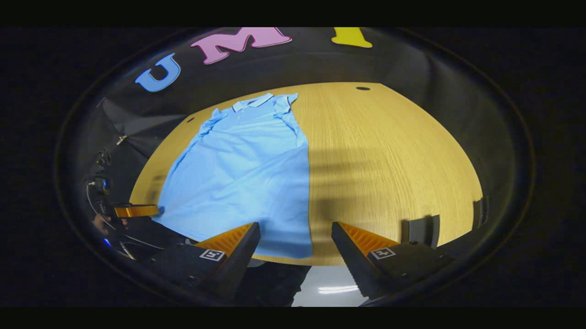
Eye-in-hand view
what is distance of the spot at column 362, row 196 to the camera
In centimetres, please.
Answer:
18.5 centimetres
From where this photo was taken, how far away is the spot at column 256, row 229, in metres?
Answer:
0.138 metres
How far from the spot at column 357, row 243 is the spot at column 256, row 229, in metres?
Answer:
0.105 metres
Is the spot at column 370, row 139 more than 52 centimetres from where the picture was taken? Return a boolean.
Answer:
false
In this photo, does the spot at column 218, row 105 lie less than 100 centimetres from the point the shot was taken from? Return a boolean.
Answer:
true
